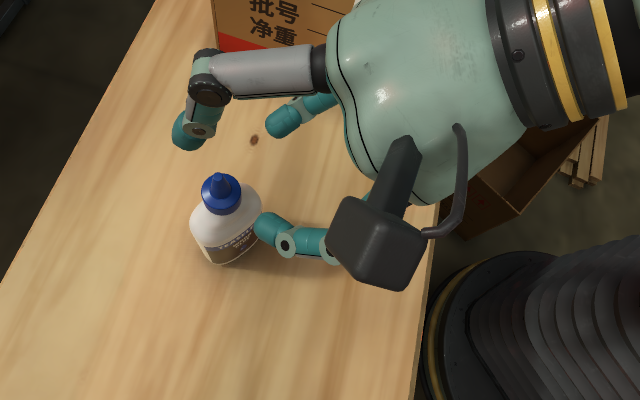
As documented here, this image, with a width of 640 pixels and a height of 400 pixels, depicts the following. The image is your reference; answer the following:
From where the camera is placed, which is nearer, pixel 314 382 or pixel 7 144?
pixel 314 382

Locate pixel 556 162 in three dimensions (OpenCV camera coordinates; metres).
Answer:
(0.701, -0.111, 1.159)

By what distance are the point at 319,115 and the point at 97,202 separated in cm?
27.5

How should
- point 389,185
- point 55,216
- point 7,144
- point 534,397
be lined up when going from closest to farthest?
point 389,185 → point 55,216 → point 534,397 → point 7,144

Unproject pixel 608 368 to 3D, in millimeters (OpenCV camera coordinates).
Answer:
(432, 252, 585)

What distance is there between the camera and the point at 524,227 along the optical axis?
4.411ft

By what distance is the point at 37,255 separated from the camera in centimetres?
39.3

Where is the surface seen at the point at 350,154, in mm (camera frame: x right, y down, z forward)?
(12, -18, 152)

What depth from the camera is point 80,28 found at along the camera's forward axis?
134.4 cm

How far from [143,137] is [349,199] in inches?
16.04

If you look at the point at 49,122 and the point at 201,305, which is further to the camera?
the point at 49,122

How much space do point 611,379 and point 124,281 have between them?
68.8 cm

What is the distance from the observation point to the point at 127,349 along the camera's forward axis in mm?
377

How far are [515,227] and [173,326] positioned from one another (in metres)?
1.25

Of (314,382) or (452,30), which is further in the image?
(314,382)

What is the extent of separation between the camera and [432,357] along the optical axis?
98.1 cm

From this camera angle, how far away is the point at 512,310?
0.77 m

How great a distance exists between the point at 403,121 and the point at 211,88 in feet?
0.26

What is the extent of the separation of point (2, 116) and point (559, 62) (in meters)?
1.52

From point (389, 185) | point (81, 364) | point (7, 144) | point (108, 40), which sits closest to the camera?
point (389, 185)

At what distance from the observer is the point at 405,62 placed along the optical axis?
13.6 centimetres

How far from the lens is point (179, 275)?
0.41 meters

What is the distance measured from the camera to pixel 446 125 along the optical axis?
0.13 meters
